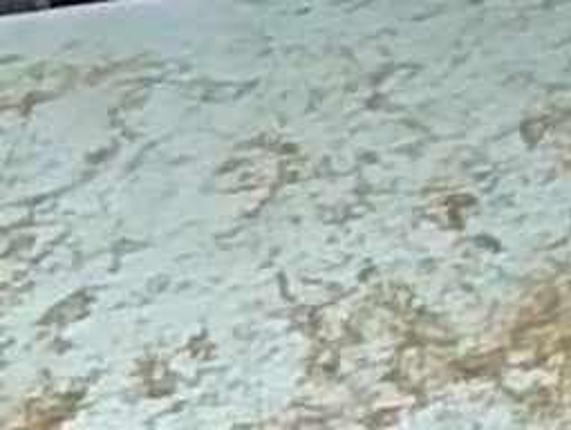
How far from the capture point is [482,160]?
1.13 meters

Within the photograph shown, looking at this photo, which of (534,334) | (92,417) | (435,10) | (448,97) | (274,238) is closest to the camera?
(92,417)

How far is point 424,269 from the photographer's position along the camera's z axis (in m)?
0.97

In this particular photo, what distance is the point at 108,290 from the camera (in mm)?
928

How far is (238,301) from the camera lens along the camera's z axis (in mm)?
923

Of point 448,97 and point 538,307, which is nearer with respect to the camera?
point 538,307

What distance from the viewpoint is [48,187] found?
3.536 ft

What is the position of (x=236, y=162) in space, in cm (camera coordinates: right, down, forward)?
(-3.7, -4.0, 111.6)

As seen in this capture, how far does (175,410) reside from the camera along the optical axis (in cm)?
80.3

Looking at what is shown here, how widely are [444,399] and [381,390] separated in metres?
0.04

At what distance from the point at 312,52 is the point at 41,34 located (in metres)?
0.25

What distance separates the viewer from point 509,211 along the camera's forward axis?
1057mm

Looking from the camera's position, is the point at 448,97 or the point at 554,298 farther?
the point at 448,97

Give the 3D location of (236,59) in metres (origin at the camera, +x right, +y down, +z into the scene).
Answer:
(-0.045, -0.142, 1.341)

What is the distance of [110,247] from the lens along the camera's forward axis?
3.217ft

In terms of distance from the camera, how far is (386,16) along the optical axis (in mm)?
1458

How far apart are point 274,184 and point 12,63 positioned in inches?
12.65

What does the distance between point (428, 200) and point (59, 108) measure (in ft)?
1.09

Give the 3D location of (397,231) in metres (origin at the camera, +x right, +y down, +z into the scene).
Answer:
(0.079, 0.012, 1.020)

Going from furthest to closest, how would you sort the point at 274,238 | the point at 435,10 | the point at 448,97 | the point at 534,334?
the point at 435,10 > the point at 448,97 > the point at 274,238 > the point at 534,334

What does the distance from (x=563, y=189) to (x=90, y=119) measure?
0.38 meters

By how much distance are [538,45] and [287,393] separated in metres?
0.66

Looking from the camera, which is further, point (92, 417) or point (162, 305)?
point (162, 305)
